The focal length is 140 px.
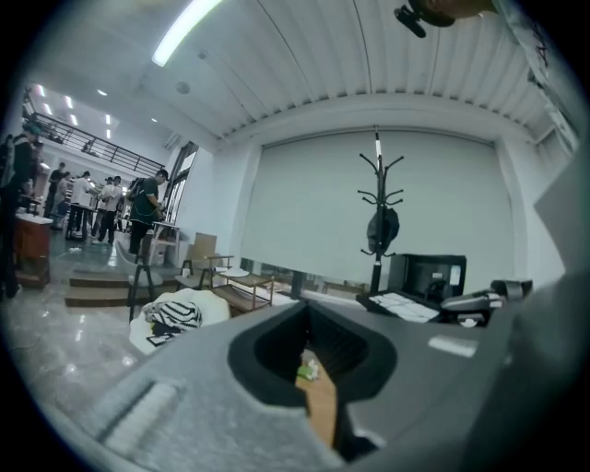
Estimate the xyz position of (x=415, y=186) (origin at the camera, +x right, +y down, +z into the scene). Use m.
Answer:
(1.160, -0.482, 1.145)

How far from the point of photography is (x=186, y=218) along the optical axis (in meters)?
2.412

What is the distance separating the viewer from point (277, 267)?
1790mm

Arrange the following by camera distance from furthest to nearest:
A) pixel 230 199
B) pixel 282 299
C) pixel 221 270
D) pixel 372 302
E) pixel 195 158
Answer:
pixel 195 158 → pixel 230 199 → pixel 282 299 → pixel 221 270 → pixel 372 302

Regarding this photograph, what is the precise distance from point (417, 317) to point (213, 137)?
3432 millimetres

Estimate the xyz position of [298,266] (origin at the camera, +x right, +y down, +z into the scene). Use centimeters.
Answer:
(-3.4, 36.9, 152.8)

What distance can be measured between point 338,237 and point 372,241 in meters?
0.545

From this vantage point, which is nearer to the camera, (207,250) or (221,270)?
(221,270)

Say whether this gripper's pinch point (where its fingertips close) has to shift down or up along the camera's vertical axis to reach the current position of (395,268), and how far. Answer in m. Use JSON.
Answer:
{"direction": "down", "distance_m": 0.187}

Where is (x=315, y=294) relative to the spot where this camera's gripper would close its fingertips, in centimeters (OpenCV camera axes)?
(16.4, 66.9, 146.2)

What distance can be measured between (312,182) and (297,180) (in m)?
0.210

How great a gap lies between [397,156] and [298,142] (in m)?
1.323

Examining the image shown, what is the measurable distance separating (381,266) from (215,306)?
1.316 metres

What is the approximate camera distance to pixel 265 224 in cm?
178.4

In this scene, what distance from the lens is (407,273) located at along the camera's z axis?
63.5 centimetres

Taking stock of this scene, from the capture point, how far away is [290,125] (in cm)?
166.5

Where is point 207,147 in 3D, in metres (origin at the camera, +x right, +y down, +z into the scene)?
(-1.820, -1.679, 2.159)

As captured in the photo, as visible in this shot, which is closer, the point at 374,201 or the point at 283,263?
the point at 374,201

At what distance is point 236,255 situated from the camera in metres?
1.830

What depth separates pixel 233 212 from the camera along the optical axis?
1787 millimetres

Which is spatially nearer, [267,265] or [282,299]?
[282,299]

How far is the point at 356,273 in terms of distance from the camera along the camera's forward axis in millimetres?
1284

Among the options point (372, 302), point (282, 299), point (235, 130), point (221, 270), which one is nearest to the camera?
point (372, 302)

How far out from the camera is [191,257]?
2039 millimetres

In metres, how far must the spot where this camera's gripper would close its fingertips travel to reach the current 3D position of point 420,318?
0.204

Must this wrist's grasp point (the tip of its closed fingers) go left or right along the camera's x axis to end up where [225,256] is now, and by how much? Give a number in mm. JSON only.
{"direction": "left", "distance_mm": 872}

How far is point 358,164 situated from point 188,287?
228.5cm
